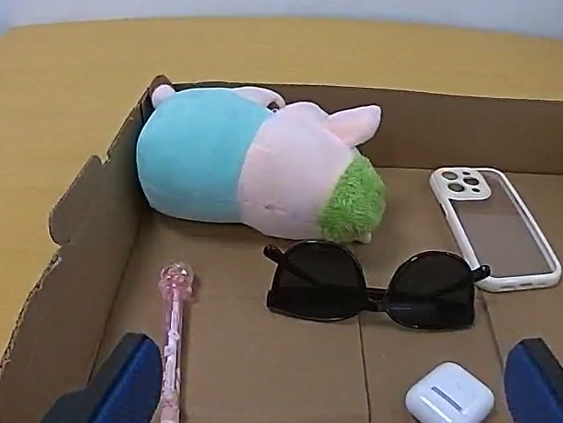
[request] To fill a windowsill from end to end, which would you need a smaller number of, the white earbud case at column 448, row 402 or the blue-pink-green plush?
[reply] The blue-pink-green plush
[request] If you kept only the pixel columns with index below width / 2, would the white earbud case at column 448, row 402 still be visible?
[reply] No
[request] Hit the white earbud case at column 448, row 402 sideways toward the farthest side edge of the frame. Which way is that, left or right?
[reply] Left
